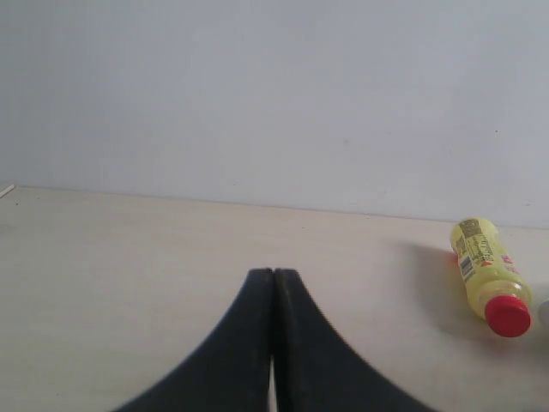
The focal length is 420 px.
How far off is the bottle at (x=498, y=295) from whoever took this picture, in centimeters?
about 44.6 cm

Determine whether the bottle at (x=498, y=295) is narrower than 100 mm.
yes

